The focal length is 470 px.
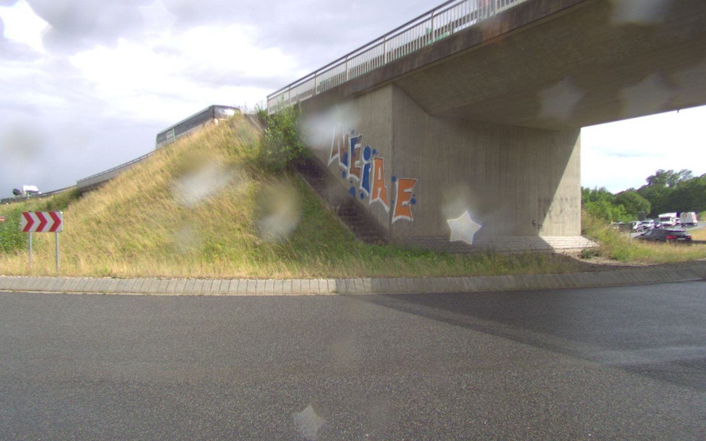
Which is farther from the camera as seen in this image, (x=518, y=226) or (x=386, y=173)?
(x=518, y=226)

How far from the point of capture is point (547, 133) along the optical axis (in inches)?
826

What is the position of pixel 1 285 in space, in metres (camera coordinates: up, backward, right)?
(-1.36, -9.35, -7.53)

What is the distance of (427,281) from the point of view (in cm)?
961

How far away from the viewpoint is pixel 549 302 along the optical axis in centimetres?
860

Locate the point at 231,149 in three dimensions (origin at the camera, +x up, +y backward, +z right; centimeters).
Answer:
(282, -1872, -497)

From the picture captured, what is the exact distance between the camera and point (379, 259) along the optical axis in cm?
1353

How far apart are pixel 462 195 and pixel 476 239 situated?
172cm

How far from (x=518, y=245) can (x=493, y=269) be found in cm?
848

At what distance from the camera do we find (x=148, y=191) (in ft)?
56.3

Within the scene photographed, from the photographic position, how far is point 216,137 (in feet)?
69.0

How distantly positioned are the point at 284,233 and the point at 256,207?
1.84 metres

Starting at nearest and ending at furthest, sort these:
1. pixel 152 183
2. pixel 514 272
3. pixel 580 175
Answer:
pixel 514 272, pixel 152 183, pixel 580 175

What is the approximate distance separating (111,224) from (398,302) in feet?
37.6

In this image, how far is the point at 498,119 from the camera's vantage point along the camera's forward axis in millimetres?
17798

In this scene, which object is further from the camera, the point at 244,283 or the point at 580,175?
the point at 580,175

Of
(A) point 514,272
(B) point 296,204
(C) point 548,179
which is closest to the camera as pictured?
(A) point 514,272

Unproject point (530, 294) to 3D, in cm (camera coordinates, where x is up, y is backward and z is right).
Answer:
(-144, -970, 352)

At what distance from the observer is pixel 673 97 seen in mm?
15900

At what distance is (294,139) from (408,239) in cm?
530

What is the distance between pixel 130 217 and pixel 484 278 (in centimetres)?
1178

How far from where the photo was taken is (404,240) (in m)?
15.9
